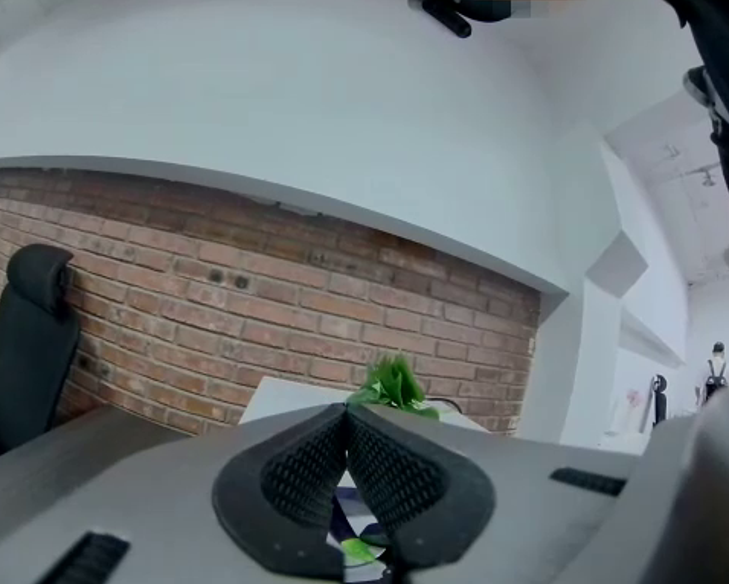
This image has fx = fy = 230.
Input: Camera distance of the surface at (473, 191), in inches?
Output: 24in
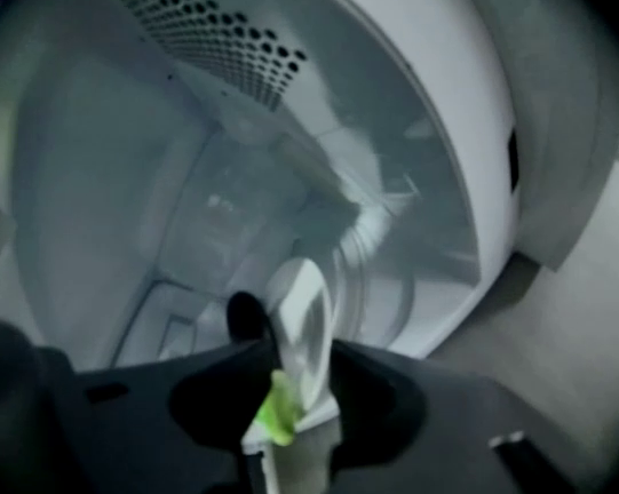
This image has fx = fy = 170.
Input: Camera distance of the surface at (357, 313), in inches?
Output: 4in
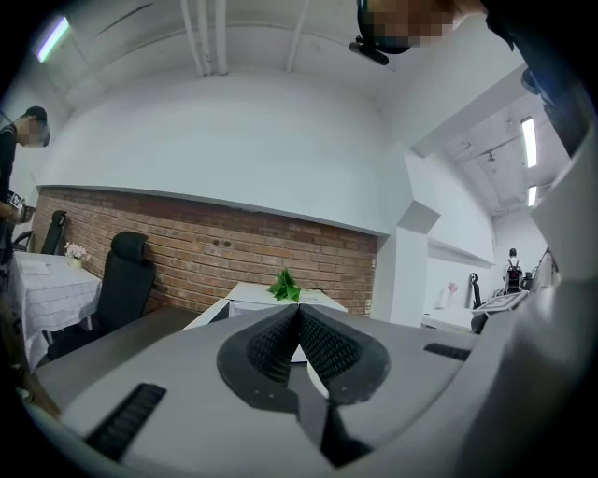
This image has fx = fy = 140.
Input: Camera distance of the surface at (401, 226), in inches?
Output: 35in
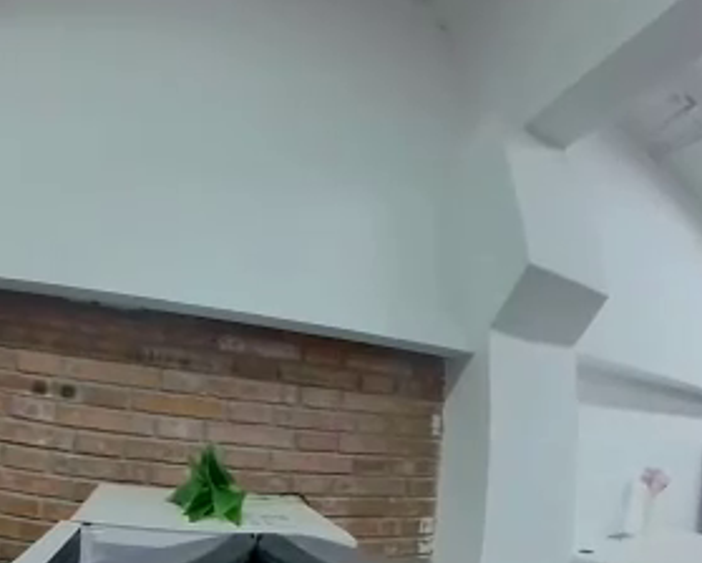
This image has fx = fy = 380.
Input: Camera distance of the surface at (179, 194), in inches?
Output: 33in
